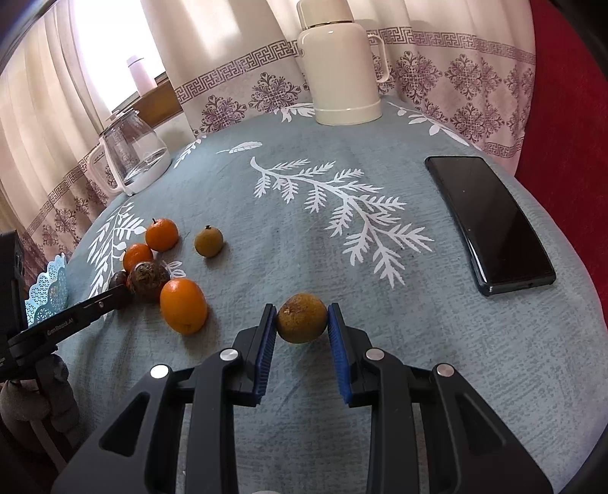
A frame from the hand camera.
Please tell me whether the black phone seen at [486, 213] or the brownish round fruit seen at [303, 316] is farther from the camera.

The black phone

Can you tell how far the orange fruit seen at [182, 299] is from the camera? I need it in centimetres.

~14.3cm

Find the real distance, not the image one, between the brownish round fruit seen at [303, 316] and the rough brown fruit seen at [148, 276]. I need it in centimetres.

~15.5cm

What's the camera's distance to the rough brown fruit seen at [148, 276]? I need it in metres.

~0.177m

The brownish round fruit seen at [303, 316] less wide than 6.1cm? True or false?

True

